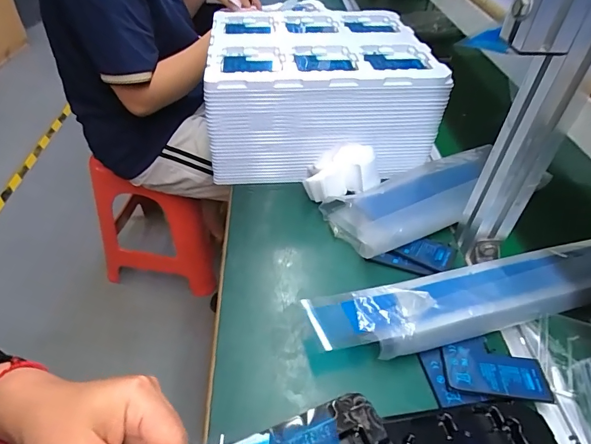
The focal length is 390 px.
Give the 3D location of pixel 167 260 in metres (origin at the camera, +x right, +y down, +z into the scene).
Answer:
(-0.395, 0.117, 1.203)

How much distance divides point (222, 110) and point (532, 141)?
0.342 metres

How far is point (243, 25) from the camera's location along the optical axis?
0.609m

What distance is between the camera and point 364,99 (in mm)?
493

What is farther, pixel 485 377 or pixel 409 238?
pixel 409 238

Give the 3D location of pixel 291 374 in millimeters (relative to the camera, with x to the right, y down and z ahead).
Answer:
(-4, 145, 380)

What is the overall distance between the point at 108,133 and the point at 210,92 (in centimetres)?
53.3

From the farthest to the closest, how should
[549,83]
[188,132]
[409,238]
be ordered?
[188,132] > [409,238] > [549,83]

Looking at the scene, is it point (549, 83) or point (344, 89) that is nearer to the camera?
point (549, 83)

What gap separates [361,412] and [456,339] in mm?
127

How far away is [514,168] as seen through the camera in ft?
1.305

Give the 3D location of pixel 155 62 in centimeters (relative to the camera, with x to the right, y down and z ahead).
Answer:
(-26.4, -29.9, 71.8)

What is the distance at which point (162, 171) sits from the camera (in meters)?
0.884

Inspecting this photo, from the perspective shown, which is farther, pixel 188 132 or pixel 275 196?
pixel 188 132

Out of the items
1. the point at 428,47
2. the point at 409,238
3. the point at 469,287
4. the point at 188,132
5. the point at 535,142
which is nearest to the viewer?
the point at 535,142

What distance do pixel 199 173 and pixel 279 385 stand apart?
1.971ft

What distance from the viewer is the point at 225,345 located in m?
0.387

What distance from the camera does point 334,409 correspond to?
33.6cm

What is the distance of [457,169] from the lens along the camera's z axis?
55.9cm

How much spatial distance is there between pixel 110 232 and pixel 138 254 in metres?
0.110

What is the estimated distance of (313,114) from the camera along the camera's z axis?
502 mm

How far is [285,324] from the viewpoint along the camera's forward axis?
0.414 m

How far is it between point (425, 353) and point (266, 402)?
0.527 ft
